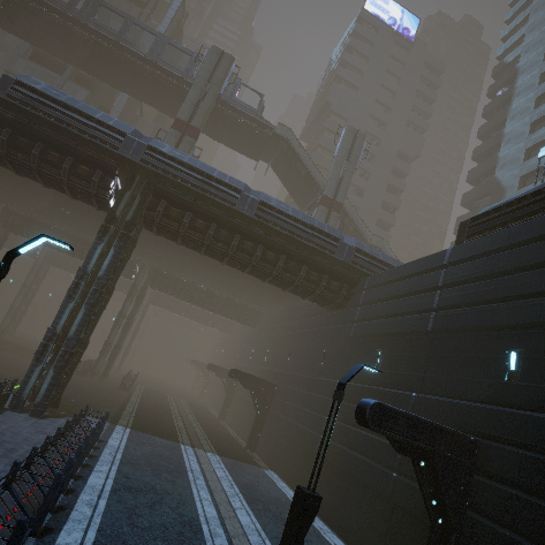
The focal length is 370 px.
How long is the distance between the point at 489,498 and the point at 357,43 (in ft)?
212

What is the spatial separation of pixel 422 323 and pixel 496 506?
22.3 feet

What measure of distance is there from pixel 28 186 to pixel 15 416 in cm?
1845

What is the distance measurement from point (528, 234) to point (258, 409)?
20.3 metres

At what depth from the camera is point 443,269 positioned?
14820mm

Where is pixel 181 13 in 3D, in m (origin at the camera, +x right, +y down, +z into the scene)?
(-12.26, -34.98, 52.65)

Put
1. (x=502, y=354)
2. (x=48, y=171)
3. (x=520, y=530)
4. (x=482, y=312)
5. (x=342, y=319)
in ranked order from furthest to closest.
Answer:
(x=342, y=319) > (x=48, y=171) > (x=482, y=312) > (x=502, y=354) > (x=520, y=530)

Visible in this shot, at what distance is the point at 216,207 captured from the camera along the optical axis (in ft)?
63.5

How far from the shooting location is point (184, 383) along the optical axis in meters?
72.5

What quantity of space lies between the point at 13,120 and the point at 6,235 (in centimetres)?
2449

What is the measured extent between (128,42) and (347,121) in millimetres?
31785

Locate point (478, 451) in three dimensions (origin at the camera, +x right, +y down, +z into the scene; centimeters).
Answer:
(564, 488, 963)

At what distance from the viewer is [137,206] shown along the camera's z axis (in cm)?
1868

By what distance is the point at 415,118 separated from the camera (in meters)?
59.1

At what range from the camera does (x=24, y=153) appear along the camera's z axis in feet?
57.6

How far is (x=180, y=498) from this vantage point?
1209 centimetres

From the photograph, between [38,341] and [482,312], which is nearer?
[482,312]

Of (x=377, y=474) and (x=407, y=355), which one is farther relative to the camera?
(x=407, y=355)

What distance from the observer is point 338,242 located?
20.7m

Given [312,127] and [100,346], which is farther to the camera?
[100,346]

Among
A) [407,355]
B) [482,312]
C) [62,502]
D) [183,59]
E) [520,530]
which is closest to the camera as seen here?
[520,530]

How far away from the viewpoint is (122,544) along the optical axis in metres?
8.14

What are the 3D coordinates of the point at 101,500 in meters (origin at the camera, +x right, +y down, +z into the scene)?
(-4.72, 6.34, 9.98)
